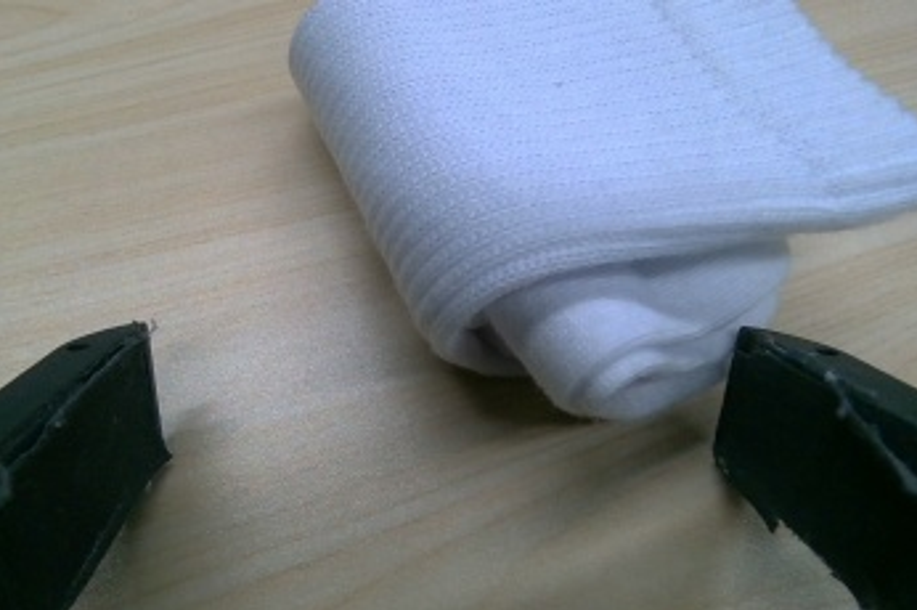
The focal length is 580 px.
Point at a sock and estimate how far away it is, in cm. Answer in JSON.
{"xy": [608, 184], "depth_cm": 7.7}
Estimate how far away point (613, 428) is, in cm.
10.0
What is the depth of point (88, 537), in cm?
6.9
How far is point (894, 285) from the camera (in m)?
0.114
